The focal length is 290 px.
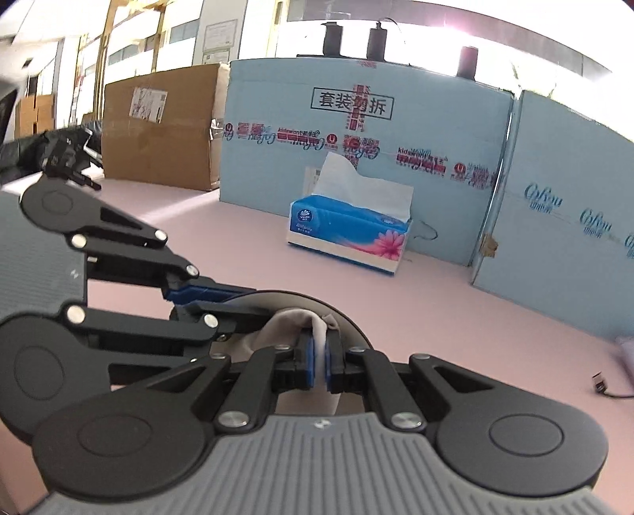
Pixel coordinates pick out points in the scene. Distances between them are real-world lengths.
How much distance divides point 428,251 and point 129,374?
447mm

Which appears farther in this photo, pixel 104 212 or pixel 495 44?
pixel 495 44

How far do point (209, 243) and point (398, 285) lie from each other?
26.4 cm

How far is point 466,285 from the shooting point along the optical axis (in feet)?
1.253

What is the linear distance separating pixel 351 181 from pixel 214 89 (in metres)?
0.367

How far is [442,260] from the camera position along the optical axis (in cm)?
44.5

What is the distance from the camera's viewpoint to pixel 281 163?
487 mm

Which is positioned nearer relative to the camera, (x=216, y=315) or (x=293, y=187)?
(x=216, y=315)

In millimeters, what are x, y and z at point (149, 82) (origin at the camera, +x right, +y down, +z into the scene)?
(-412, -436, 525)

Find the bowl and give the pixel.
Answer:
(349, 321)

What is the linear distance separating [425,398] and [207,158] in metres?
0.632

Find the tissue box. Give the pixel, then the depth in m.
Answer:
(349, 233), 0.375 m

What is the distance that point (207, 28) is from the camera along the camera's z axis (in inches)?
64.72

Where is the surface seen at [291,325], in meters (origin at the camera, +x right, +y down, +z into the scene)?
(-0.014, 0.031, 0.144)

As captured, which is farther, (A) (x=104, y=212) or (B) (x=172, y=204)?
(B) (x=172, y=204)

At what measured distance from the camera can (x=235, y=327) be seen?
150 millimetres

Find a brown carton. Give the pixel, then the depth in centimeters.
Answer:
[158,130], 57.5 centimeters

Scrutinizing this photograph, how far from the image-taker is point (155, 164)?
24.31 inches

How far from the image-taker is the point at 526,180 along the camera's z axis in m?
0.294

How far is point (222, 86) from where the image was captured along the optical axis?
1.702ft
